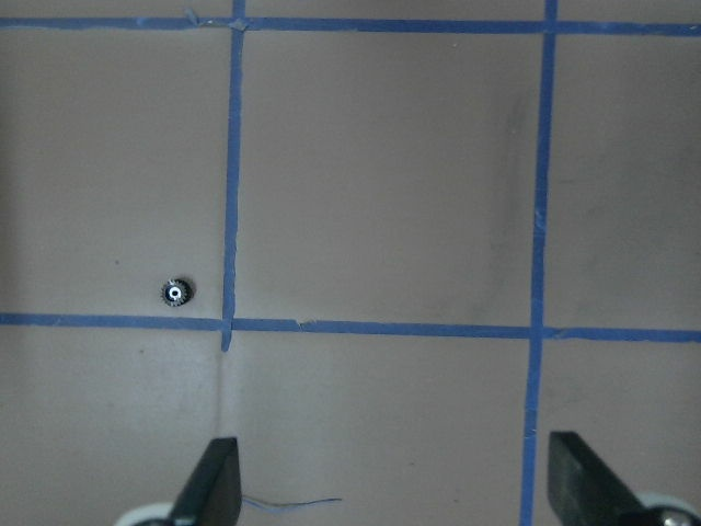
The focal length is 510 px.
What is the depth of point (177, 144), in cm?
40.5
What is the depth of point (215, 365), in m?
0.412
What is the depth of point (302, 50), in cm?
39.9
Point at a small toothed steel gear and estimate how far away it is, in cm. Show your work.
Position in the image: (176, 293)
Endpoints: (161, 292), (192, 292)
Span in pixels = 192 - 161 = 31 px
Actual span ~ 2.4 cm
Distance = focal length * actual span / span in pixels = 510 * 2.4 / 31 = 39.5 cm
